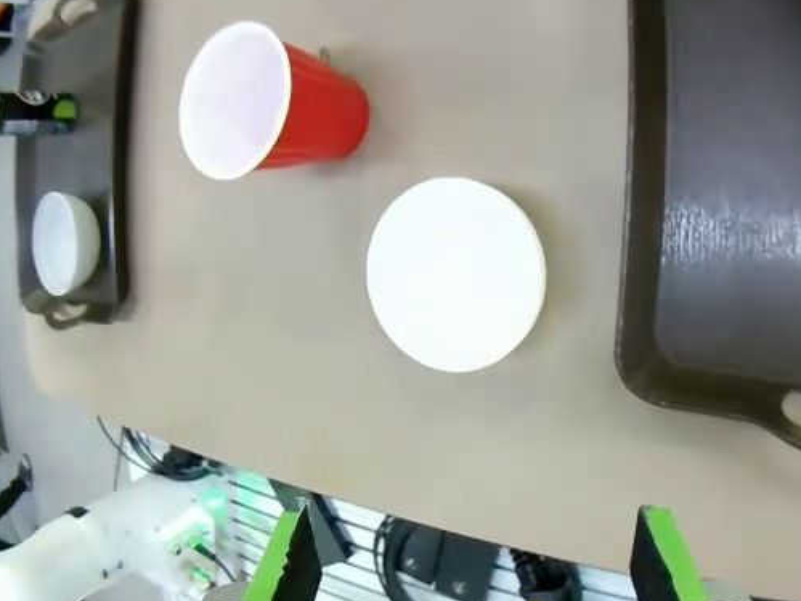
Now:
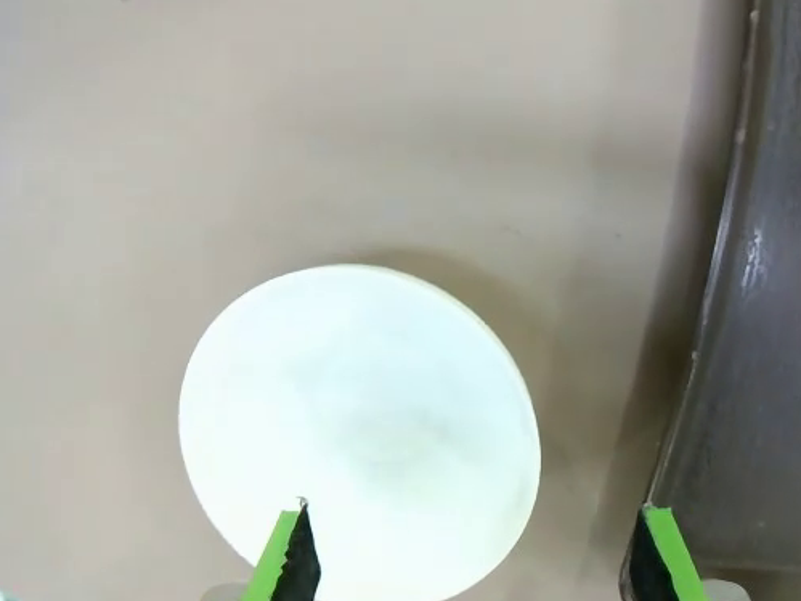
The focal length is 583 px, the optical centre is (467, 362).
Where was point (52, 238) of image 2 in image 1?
[294, 203]
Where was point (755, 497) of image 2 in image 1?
[715, 315]
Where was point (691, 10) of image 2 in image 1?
[619, 28]
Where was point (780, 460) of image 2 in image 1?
[727, 286]
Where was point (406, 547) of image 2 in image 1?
[481, 325]
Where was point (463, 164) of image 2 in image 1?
[511, 135]
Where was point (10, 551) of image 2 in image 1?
[241, 424]
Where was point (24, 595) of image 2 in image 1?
[246, 460]
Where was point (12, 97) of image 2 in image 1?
hidden
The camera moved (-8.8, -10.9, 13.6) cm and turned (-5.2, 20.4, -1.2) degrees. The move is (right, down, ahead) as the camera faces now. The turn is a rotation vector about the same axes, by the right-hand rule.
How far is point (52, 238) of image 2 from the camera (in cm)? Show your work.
In image 1: (294, 203)
Lens distortion: too large to triangulate
Depth ≈ 20.7 cm
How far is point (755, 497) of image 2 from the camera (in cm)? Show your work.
In image 1: (715, 315)
Lens distortion: too large to triangulate
Depth ≈ 20.8 cm
